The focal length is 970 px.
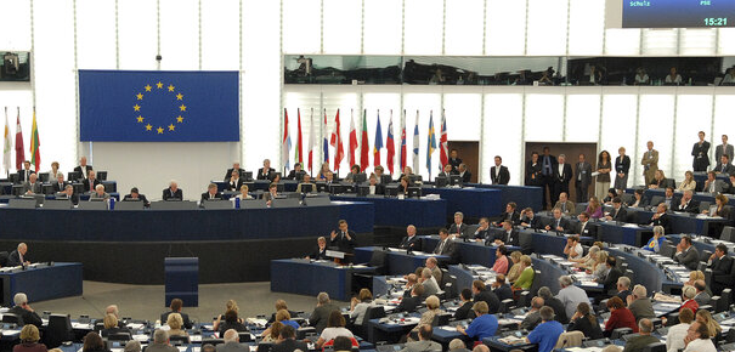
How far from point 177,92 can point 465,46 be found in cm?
947

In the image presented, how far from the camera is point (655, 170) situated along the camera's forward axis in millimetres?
27862

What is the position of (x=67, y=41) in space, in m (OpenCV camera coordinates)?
(-9.48, -4.24, 30.22)

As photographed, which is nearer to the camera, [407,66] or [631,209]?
[631,209]

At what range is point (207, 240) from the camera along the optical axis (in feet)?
72.4

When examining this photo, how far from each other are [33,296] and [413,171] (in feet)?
45.9

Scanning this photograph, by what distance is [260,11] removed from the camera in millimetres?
31195

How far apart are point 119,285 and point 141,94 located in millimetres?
9112

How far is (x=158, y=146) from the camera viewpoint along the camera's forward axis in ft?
98.1

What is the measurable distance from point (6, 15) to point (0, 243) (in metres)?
10.6

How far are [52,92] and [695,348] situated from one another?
24017 mm

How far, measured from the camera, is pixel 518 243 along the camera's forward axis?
2155cm

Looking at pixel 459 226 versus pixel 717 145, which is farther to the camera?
pixel 717 145

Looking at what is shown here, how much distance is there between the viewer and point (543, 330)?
12.9 meters

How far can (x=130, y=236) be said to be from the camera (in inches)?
857

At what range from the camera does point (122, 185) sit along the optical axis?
30.0m

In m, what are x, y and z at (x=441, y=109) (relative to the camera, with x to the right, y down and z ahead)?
(2.41, -2.16, 31.59)

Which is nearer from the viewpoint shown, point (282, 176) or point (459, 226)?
point (459, 226)

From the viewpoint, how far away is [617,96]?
31705mm

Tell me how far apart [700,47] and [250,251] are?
1718 cm

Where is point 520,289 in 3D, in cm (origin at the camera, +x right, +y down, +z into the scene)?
(273, 203, 1742)
